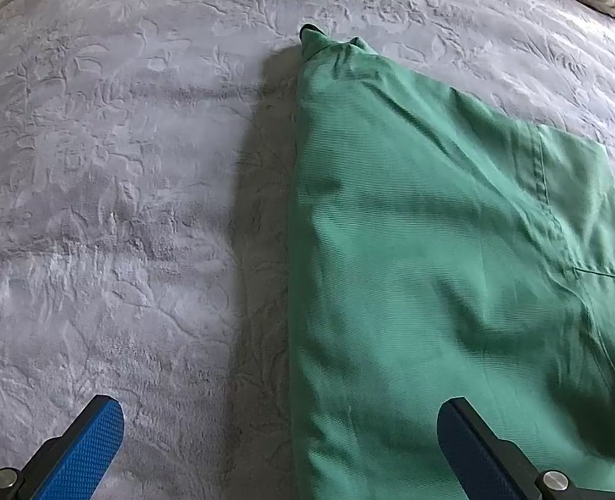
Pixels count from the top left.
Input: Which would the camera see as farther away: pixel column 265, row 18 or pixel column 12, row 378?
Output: Pixel column 265, row 18.
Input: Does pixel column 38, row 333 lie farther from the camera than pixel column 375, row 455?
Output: Yes.
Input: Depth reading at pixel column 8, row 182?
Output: 26.2 centimetres.
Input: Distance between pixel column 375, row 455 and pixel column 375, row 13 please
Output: 37.1 centimetres.
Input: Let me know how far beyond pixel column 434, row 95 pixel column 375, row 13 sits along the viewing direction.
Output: 6.9 centimetres.
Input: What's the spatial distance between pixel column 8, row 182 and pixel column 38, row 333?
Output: 15.4 centimetres.
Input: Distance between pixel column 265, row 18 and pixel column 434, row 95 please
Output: 18.9 centimetres.
